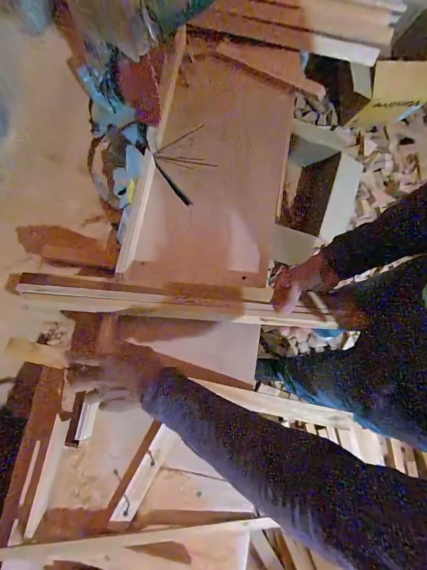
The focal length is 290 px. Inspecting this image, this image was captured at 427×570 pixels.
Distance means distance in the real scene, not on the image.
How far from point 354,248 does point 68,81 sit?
2.241 feet

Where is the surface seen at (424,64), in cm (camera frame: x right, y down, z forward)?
(91.4, -95.8, 134.9)

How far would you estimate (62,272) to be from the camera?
0.634 meters

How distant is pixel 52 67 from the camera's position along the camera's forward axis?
0.600 metres

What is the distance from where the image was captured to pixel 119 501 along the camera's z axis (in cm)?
46.8

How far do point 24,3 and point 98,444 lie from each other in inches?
30.42

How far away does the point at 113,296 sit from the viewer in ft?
1.654

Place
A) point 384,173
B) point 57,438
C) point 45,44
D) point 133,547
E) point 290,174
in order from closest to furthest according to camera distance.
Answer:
point 133,547
point 57,438
point 45,44
point 290,174
point 384,173

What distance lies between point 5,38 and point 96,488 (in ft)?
2.696

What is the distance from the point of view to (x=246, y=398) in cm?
51.7

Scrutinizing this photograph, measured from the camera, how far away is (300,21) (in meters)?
0.716

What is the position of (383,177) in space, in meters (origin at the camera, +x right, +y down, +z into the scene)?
(0.875, -0.549, 1.573)

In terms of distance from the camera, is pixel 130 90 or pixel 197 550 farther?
pixel 130 90

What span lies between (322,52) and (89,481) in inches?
43.20

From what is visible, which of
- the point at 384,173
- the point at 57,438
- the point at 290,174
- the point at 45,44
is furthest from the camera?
the point at 384,173

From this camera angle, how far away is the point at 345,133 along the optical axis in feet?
5.169

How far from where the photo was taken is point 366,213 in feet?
5.042

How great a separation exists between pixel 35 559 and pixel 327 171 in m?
1.573

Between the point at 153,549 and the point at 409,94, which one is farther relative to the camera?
the point at 409,94

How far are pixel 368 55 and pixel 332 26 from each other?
5.38 inches

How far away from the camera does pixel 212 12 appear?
64.8cm

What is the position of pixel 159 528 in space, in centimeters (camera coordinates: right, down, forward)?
(-9.0, 40.0, 46.2)

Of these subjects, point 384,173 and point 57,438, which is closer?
point 57,438
